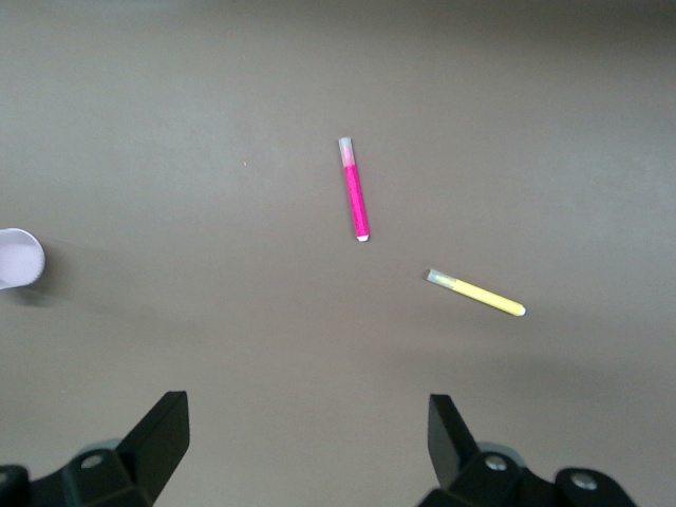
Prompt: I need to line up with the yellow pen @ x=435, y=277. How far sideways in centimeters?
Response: Around 13.8 centimetres right.

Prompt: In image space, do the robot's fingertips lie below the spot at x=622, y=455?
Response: No.

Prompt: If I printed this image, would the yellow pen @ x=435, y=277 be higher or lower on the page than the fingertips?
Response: In the image, the yellow pen @ x=435, y=277 appears higher than the fingertips.

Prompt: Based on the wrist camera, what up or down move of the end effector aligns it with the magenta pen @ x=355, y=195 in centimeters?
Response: Estimate: 9.3 centimetres up.

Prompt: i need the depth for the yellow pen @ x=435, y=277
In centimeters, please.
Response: The depth is 53.3 centimetres.

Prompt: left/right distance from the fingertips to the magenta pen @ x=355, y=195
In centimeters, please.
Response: Should be 3.3 centimetres right.

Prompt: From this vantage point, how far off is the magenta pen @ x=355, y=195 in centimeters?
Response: That's 52.6 centimetres.

